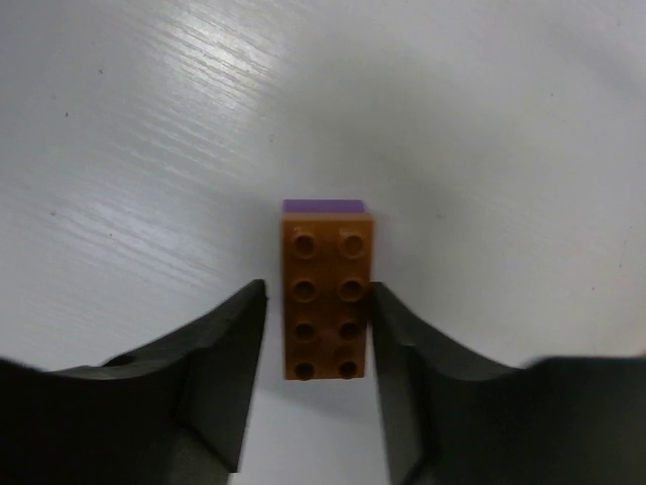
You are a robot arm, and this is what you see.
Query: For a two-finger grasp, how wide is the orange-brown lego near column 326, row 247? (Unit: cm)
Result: 2.8
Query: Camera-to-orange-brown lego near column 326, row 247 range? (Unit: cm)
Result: 13.0
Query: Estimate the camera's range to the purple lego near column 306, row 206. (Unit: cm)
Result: 14.9
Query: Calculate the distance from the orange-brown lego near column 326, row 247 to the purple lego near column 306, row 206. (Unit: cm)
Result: 2.5
